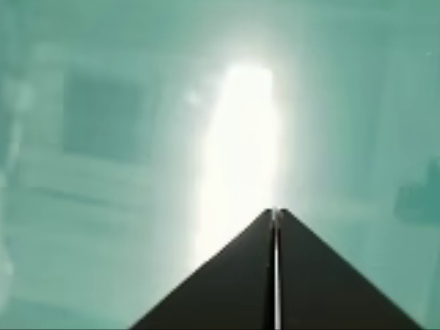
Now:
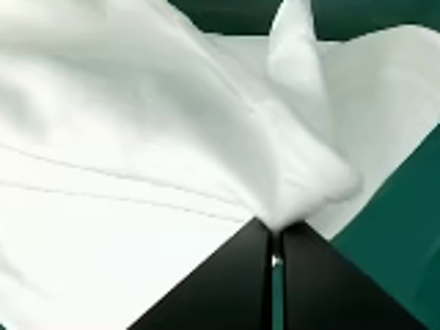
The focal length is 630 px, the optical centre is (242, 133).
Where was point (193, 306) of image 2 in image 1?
on the gripper
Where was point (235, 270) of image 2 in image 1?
on the gripper
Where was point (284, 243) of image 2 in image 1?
on the gripper
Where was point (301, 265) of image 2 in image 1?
on the gripper
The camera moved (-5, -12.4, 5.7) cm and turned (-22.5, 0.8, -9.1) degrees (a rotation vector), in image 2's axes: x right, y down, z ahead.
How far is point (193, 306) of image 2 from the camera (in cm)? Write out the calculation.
Same point in image 1: it moves with the camera, so can't triangulate
Depth by eye: about 11.1 cm
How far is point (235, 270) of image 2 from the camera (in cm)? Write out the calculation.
Same point in image 1: it moves with the camera, so can't triangulate
Depth by eye: about 12.6 cm
